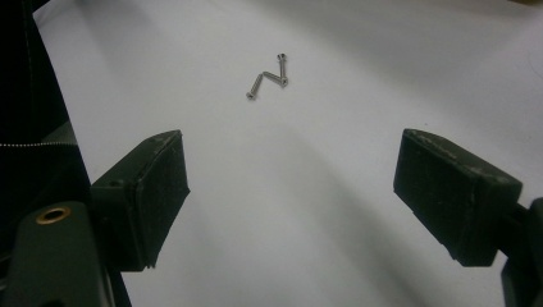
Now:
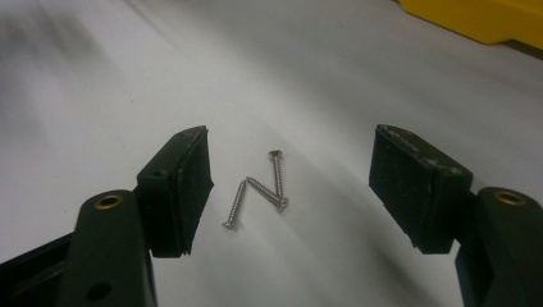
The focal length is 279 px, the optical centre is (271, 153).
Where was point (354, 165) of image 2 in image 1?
[330, 59]
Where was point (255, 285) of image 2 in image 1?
[264, 124]
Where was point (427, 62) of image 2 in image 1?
out of view
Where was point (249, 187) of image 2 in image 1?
[263, 78]
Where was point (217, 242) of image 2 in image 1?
[242, 107]
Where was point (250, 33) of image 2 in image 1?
out of view
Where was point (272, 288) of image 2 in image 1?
[274, 124]
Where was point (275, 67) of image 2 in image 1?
[285, 11]
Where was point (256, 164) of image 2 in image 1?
[269, 65]
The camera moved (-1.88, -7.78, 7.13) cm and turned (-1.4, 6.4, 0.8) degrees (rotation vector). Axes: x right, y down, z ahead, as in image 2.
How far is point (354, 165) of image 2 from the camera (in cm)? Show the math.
Same point in image 1: (330, 59)
Lens distortion: small
Without the rotation = (330, 59) rotated by (1.4, -6.4, -0.8) degrees = (297, 52)
Disparity in y = 52 - 165 = -113 px
Pixels from centre = 52 - 153 = -101 px
Depth = (focal length * move down - pixels from centre * move ahead) / disparity = (279 * (-7.78) - (-101) * 7.13) / (-113) = (-2170.62 - (-720.13)) / (-113) = -1450.49 / (-113) = 12.8 cm
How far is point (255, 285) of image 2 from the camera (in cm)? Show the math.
Same point in image 1: (264, 124)
Lens distortion: small
Without the rotation = (264, 124) rotated by (1.4, -6.4, -0.8) degrees = (232, 117)
Disparity in y = 117 - 285 = -168 px
Pixels from centre = 117 - 153 = -36 px
Depth = (focal length * move down - pixels from centre * move ahead) / disparity = (279 * (-7.78) - (-36) * 7.13) / (-168) = (-2170.62 - (-256.68)) / (-168) = -1913.94 / (-168) = 11.4 cm
